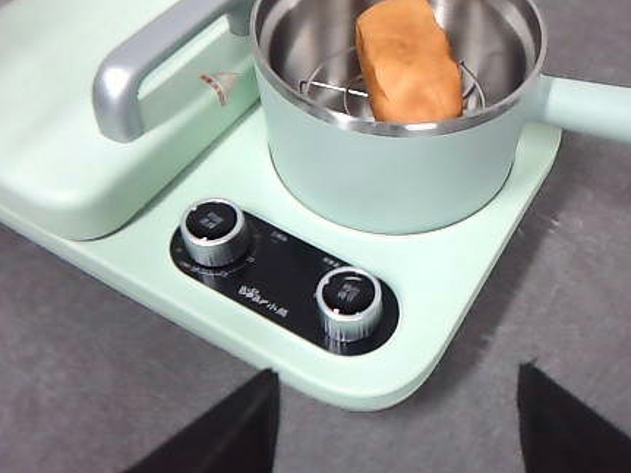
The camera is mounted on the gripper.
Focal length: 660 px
**Question:** side-to-side offset of the small steamer from fingertips
I need it in millimetres. Just the number. Positive means right.
**Answer:** -43

**Question:** What's the approach-axis offset to the closed griddle cover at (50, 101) from the fingertips in millimetres? Just the number.
**Answer:** 275

**Question:** Am I to the right of the closed griddle cover, meaning I should slide left? (yes/no)
**Answer:** yes

**Question:** Guess how far the small steamer is from the lens. I need it in millimetres. Just the number.
**Answer:** 395

